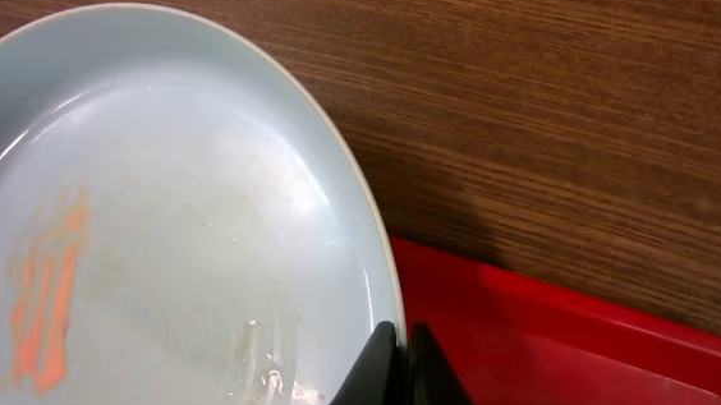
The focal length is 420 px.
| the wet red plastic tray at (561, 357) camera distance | 121 millimeters |
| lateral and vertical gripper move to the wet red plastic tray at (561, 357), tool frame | 47 millimeters right, then 24 millimeters down |
